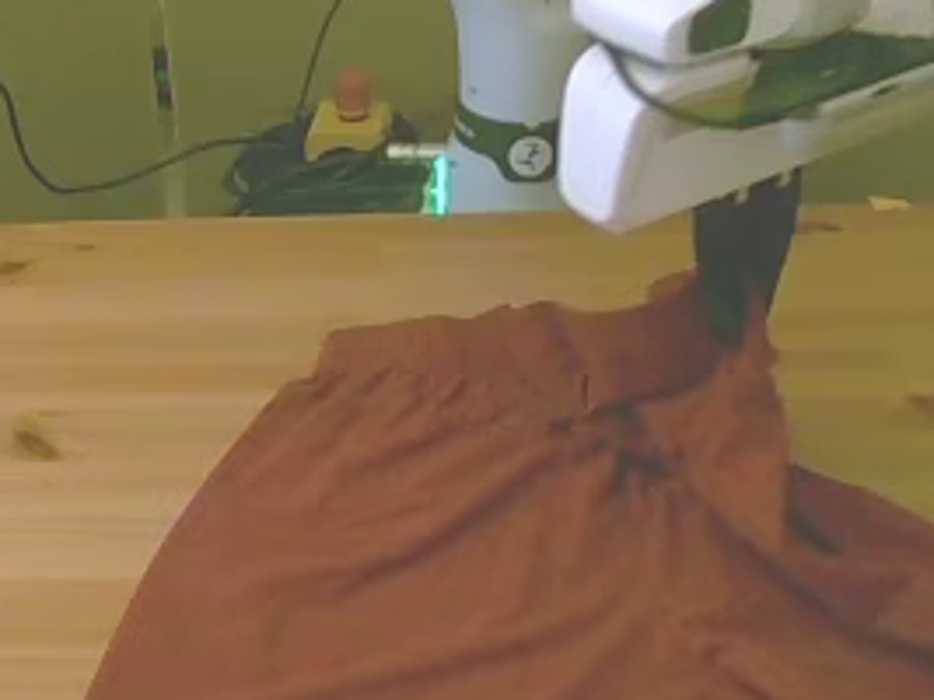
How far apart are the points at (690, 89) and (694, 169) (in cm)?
4.2
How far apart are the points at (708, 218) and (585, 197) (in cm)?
8.7
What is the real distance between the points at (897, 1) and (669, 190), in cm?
13.7
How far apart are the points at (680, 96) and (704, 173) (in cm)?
4.5
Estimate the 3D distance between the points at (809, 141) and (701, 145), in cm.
6.8
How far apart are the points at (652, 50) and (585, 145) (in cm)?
5.2
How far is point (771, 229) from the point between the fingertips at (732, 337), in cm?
6.6
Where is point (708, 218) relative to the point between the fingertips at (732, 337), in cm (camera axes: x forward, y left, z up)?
-4.9, 2.6, 5.6
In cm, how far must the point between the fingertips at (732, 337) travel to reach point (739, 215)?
8.1
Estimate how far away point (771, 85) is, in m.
0.591
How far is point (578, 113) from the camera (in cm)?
56.9
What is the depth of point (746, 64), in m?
0.559
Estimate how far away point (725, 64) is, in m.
0.553
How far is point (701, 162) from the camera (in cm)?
58.7
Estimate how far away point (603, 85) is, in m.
0.557
